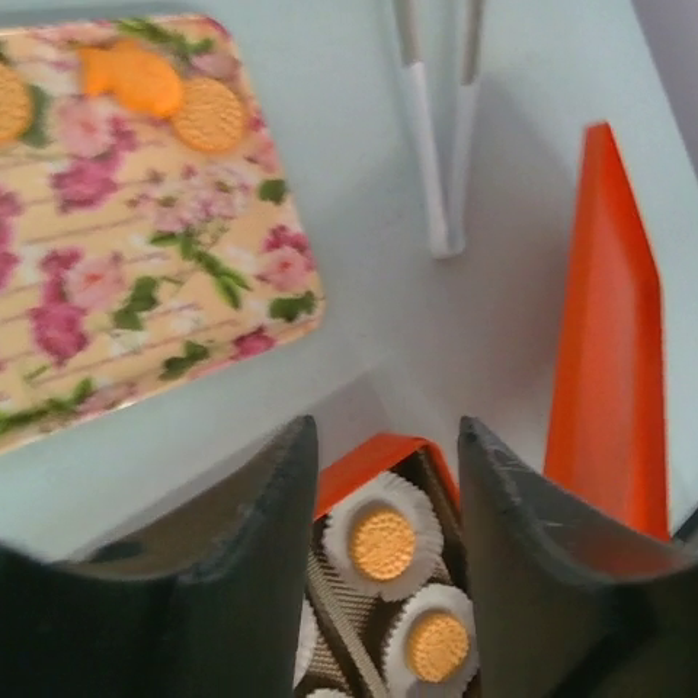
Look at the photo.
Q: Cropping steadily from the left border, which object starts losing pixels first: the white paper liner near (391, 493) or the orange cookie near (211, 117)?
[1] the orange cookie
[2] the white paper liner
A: 1
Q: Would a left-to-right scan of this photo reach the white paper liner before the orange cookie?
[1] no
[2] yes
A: 1
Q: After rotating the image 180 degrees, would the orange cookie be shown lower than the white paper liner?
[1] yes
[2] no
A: 1
